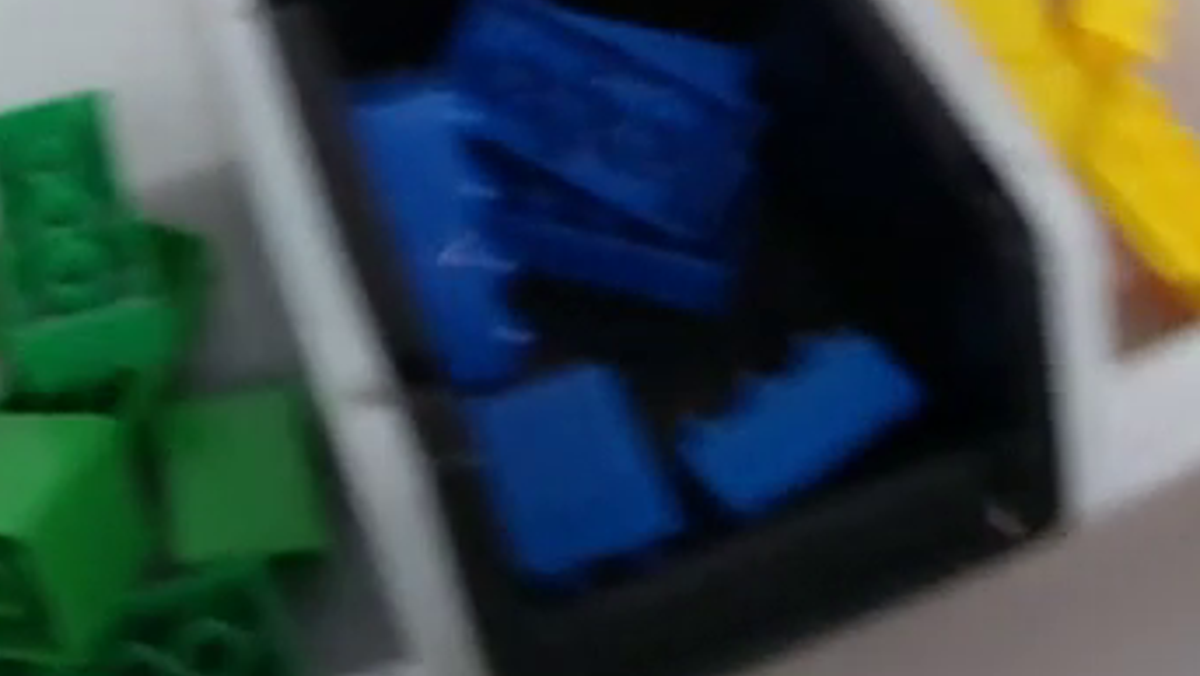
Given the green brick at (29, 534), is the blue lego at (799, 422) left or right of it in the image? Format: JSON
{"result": "right"}
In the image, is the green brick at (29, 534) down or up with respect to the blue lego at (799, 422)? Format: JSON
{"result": "down"}
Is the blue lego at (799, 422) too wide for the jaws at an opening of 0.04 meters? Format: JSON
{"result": false}
